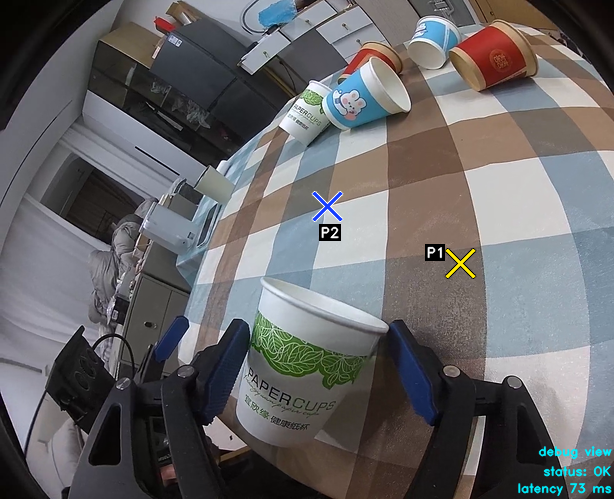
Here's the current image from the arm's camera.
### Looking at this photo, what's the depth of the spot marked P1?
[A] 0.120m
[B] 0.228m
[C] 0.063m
A

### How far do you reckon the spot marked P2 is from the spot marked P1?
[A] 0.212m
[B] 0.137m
B

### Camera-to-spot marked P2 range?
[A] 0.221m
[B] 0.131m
A

